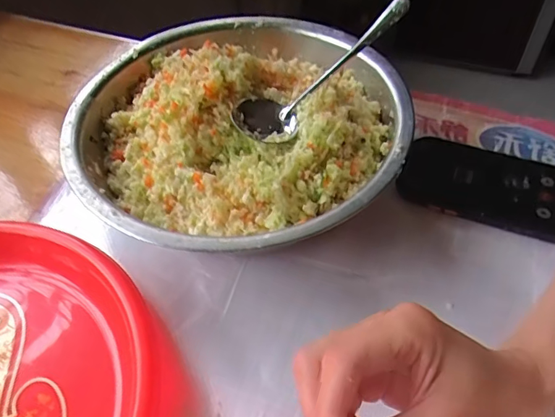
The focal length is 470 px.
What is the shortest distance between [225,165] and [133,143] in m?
0.09

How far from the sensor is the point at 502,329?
33.7cm

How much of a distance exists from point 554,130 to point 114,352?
442 millimetres

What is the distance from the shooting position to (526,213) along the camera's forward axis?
1.290ft

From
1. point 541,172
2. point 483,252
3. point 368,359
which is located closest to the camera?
point 368,359

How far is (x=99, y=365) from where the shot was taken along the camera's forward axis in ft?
1.06

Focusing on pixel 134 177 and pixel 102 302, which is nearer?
pixel 102 302

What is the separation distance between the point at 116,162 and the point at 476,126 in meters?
0.35

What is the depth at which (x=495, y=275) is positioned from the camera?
0.36m

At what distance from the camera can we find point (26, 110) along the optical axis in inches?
20.93

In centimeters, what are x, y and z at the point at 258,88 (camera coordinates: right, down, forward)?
(-1.6, -10.1, 40.2)

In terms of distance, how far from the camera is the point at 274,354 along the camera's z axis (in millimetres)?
331

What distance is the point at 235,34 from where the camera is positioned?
48.6cm

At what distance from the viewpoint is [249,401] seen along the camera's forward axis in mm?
309

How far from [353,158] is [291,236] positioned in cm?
9.0

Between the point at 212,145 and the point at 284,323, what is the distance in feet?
0.49

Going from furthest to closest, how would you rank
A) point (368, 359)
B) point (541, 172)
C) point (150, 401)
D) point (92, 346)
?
point (541, 172)
point (92, 346)
point (150, 401)
point (368, 359)

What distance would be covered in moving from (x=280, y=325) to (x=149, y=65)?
0.28m

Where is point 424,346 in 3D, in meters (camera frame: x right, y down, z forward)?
(0.068, 0.063, 0.214)

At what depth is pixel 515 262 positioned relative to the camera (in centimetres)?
37.3

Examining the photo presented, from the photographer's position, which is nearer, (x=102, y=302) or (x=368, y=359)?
(x=368, y=359)

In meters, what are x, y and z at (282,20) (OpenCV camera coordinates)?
(0.005, -0.185, 0.471)

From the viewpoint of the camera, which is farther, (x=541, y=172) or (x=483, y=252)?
(x=541, y=172)
